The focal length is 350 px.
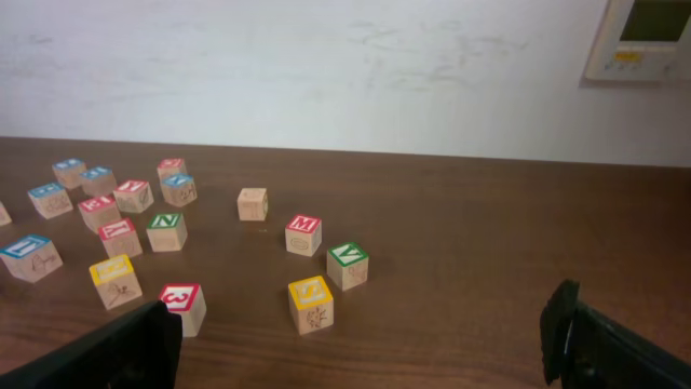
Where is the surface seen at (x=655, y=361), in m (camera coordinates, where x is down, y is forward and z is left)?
(0.029, 0.061, -0.055)

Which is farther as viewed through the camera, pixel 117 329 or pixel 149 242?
pixel 149 242

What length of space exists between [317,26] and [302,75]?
0.08 metres

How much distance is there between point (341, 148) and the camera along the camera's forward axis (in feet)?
2.04

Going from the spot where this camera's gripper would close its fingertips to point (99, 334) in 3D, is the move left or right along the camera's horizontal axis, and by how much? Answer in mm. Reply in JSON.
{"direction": "left", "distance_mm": 48}

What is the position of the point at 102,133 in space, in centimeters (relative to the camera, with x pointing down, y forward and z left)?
(-11.1, 64.1, 44.4)

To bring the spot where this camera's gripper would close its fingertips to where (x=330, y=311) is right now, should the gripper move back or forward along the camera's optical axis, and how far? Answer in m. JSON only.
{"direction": "forward", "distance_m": 0.195}

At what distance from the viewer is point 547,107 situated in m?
0.56

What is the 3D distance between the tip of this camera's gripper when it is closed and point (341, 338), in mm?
210

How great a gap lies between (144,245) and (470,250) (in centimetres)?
36.3

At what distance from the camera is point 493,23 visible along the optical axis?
1.668ft

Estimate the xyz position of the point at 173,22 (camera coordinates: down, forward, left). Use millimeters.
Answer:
(-266, 537, 262)

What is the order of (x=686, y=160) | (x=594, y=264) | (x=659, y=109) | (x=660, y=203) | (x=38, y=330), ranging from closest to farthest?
(x=38, y=330), (x=594, y=264), (x=660, y=203), (x=659, y=109), (x=686, y=160)

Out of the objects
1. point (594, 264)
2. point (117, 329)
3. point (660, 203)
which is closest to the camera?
point (117, 329)

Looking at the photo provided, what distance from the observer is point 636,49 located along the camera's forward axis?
1.651 ft

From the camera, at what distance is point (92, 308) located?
30.9 centimetres

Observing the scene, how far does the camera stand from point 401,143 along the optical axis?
0.61 meters

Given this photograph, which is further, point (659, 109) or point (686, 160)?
point (686, 160)

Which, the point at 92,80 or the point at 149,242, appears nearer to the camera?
the point at 149,242

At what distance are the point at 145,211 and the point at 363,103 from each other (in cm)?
36.0

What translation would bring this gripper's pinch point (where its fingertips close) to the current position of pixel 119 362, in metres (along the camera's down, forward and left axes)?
(-0.001, -0.025, 0.045)

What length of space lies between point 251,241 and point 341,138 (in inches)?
11.12

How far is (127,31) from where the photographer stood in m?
0.55

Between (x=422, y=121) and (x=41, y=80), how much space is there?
658 millimetres

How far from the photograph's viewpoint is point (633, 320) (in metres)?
0.31

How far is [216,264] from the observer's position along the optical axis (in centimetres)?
36.2

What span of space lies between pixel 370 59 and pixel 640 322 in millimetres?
458
